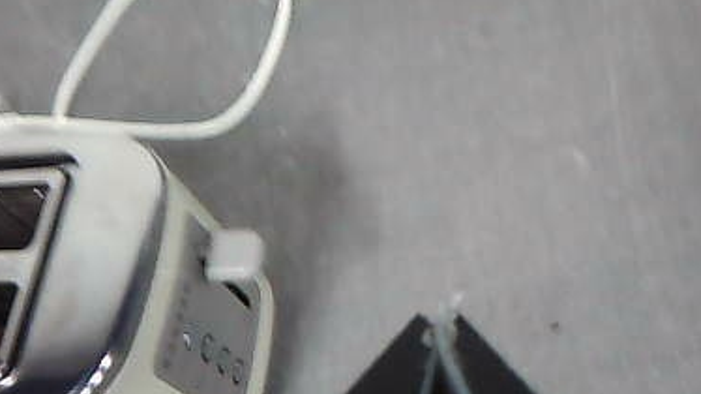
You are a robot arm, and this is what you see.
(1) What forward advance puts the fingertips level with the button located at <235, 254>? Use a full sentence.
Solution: To be level with the button located at <235, 254>, the gripper must still advance 267mm.
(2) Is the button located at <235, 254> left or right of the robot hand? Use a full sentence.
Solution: The button located at <235, 254> is positioned to the gripper's left.
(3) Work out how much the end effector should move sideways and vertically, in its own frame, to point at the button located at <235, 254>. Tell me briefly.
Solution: Shift 109mm to the left and 123mm down.
